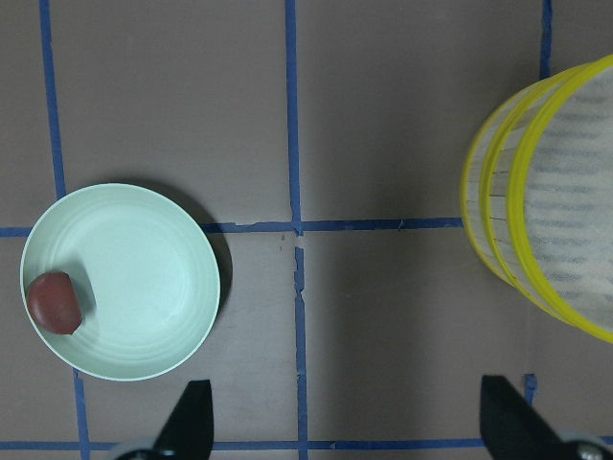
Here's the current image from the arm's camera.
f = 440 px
Is the plate at column 145, row 287 more than 50 cm wide, edge to edge? (yes/no) -> No.
Give the depth of the bun at column 56, row 302 relative to the camera. (Unit: centimetres) -> ~43.0 cm.
depth from camera for the plate at column 145, row 287
(Unit: centimetres) -> ~46.4 cm.
Measure the bun at column 56, row 302 for me, longest side. (Unit: centimetres) -> ~6.3 cm.
